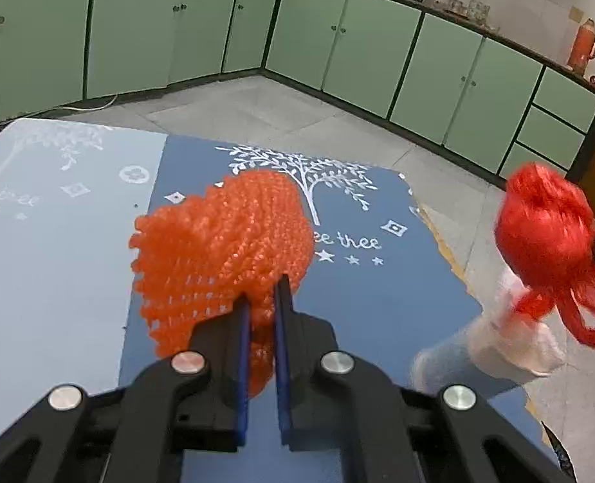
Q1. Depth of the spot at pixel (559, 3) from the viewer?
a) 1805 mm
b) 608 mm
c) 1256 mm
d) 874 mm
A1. a

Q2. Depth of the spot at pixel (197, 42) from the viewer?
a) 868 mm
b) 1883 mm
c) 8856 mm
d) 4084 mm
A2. b

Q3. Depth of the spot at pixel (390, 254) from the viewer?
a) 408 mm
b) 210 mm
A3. a

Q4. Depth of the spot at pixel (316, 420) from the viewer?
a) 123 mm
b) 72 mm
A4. b

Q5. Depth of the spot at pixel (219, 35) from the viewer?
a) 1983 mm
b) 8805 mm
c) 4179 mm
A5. a

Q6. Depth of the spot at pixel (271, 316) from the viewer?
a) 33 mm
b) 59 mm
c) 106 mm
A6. c

